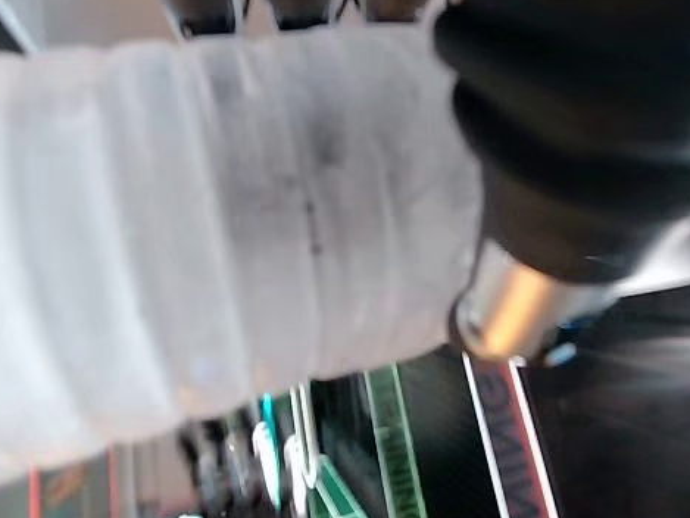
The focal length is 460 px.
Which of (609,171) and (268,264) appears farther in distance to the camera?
(268,264)

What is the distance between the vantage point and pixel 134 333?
90mm

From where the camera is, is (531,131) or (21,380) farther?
(21,380)

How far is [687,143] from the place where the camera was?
5.4cm

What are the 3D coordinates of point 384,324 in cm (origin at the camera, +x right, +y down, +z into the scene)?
(0.9, 1.5, 10.5)

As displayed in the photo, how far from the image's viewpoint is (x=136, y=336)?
90 mm

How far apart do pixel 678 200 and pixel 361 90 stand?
6.4 centimetres

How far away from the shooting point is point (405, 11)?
11.4 cm

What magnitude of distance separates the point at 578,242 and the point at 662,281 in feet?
0.223

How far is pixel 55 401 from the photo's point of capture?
0.091m

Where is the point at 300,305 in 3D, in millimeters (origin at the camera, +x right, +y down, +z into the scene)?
(-9, 10, 97)

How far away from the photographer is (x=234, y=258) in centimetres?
9.2

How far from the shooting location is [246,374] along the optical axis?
102mm

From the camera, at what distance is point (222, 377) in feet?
0.329

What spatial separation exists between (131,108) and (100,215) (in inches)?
0.84

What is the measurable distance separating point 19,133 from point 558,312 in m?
0.106

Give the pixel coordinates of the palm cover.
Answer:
(620, 78)

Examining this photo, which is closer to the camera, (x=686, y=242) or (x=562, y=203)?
(x=562, y=203)
